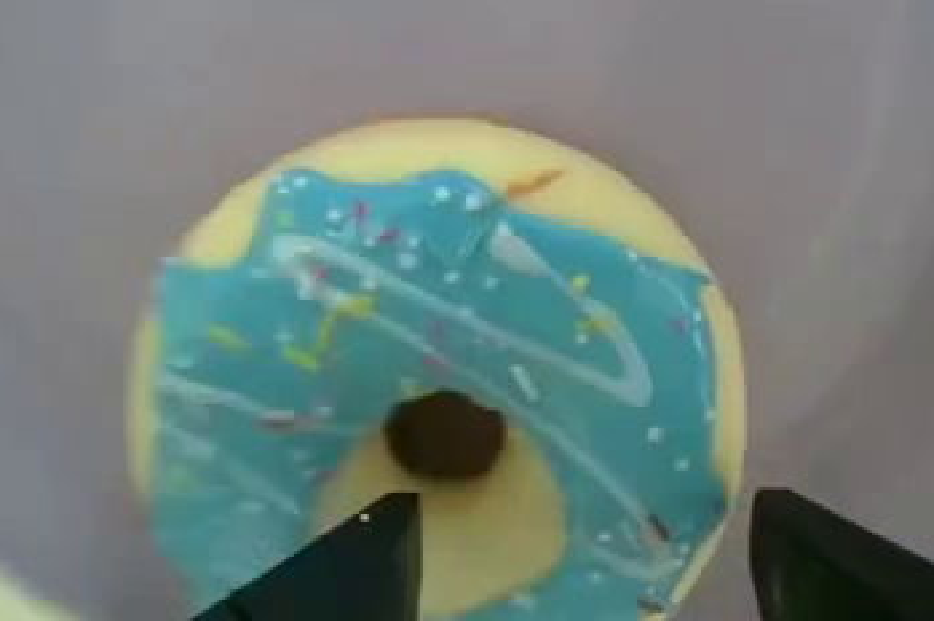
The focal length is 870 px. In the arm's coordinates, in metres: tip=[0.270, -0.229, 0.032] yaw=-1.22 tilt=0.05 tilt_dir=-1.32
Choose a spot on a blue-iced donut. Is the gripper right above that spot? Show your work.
Blue-iced donut: at (442, 416)
Spot straight below the gripper: (592, 522)
Error right in the image ≈ -0.019 m
Error up in the image ≈ 0.012 m
Image right, in the arm's axes = (cos(yaw), sin(yaw)) = (cos(-1.22), sin(-1.22)) = (0.344, -0.939)
Image up, in the arm's axes = (-sin(yaw), cos(yaw)) = (0.939, 0.344)
Move = error right · image right + error up · image up = -0.019 · (0.344, -0.939) + 0.012 · (0.939, 0.344) = (0.005, 0.022) m
New position = tip + move = (0.270, -0.229) + (0.005, 0.022) = (0.275, -0.207) m
Distance to move = √(0.005² + 0.022²) = 0.023 m
Lined up (within 0.02 m)? 0.023 ≥ 0.02, so no
